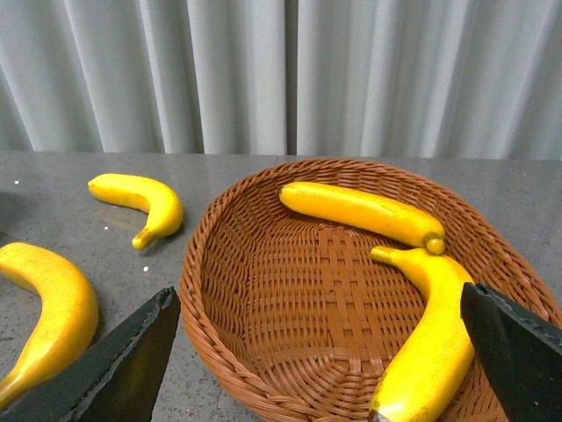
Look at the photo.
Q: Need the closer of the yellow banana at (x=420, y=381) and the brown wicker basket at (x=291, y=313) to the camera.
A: the yellow banana
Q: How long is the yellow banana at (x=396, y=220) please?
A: 17.8 centimetres
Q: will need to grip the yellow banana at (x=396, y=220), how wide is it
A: 3.9 centimetres
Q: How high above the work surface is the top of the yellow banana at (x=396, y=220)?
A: 5.6 centimetres
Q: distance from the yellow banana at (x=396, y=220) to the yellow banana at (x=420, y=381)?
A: 18.6 centimetres
